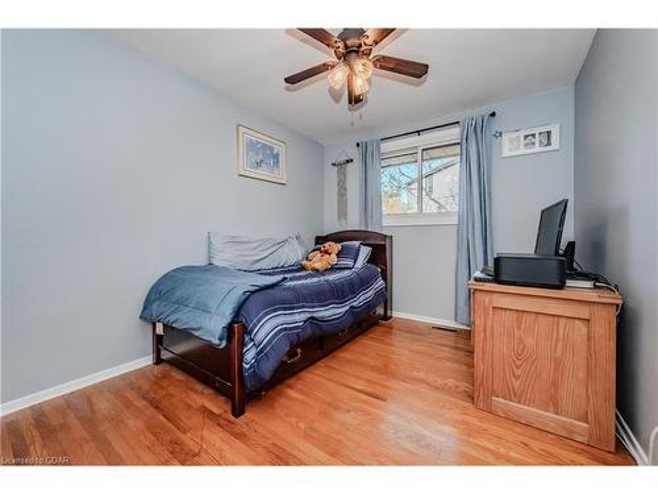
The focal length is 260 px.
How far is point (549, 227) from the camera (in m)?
1.515
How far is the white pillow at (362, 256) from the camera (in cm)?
287.1
